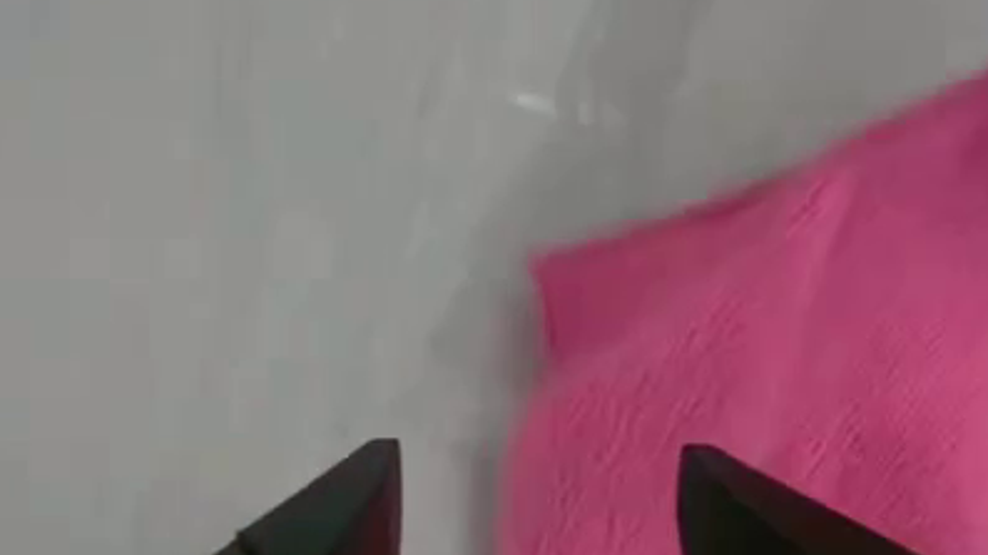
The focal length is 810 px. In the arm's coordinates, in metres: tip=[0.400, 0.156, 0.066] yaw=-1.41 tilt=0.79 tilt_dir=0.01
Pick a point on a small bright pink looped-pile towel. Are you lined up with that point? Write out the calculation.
Small bright pink looped-pile towel: pixel (869, 327)
Going straight down, the gripper lands at: (474, 552)
Offset right in the image ≈ 0.109 m
Offset up in the image ≈ 0.061 m
Image right, in the arm's axes = (cos(yaw), sin(yaw)) = (cos(-1.41), sin(-1.41)) = (0.160, -0.987)
Image up, in the arm's axes = (-sin(yaw), cos(yaw)) = (0.987, 0.160)
Move = offset right · image right + offset up · image up = 0.109 · (0.160, -0.987) + 0.061 · (0.987, 0.160) = (0.078, -0.098) m
New position = tip + move = (0.400, 0.156) + (0.078, -0.098) = (0.478, 0.058) m
Length of the move = √(0.078² + (-0.098)²) = 0.125 m
Lined up (within 0.02 m)? 0.125 ≥ 0.02, so no
